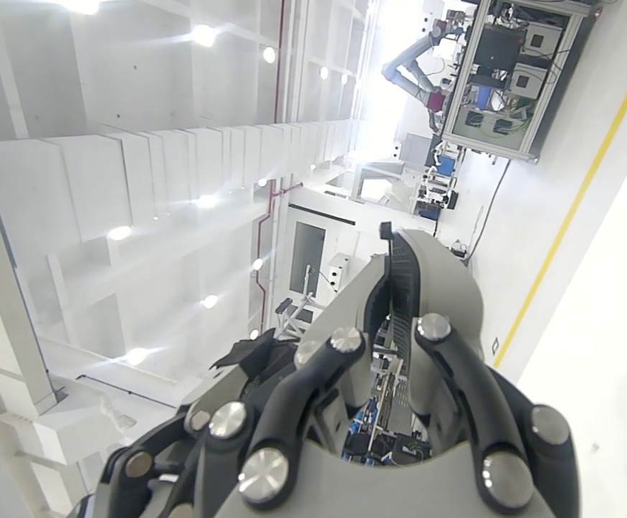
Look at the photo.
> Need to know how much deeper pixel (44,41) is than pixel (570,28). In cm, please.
228 centimeters
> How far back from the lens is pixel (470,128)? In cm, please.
272 centimeters
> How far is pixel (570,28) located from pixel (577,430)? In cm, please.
319 centimeters
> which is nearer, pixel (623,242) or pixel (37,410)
pixel (623,242)
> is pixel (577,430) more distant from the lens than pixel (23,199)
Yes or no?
no
